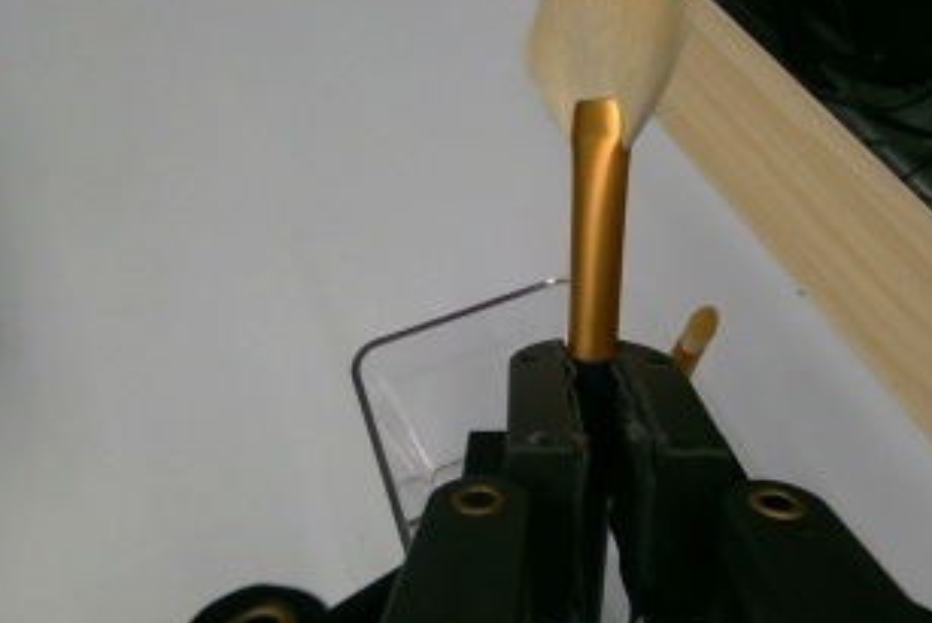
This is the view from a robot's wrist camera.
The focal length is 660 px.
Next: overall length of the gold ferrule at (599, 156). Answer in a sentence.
Along its longest axis, the gold ferrule at (599, 156) measures 36 millimetres.
